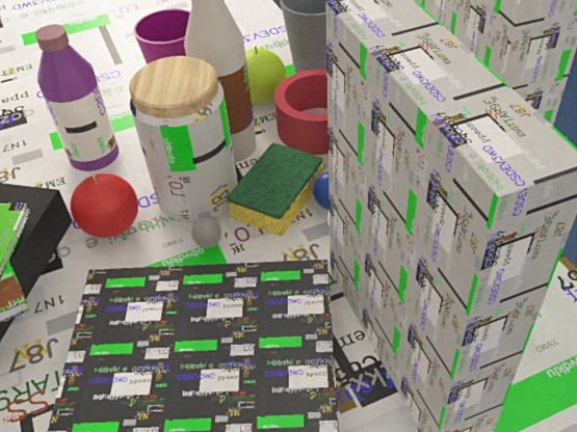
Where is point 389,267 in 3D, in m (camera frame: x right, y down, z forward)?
(0.071, 0.036, 0.459)

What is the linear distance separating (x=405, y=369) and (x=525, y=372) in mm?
116

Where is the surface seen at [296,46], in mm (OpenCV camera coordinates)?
(11, -210, 809)

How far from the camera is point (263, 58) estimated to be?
0.77 m

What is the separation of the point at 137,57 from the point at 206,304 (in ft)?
1.52

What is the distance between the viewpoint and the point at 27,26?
0.98 m

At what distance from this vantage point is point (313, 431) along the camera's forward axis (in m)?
0.48

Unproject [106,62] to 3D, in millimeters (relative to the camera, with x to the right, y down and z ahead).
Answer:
(-248, -209, 897)

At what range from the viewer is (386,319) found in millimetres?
502

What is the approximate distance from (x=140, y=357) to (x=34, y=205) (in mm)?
205

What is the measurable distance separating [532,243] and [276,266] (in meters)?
0.30

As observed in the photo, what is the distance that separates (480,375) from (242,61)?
39.5 cm

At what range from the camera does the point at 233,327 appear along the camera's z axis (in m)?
0.56

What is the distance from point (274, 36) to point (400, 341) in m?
0.56

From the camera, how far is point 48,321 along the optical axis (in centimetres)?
59.9

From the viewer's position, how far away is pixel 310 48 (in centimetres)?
80.2

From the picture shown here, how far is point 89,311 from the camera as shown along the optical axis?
57.6 cm

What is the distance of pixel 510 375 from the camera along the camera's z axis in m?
0.44
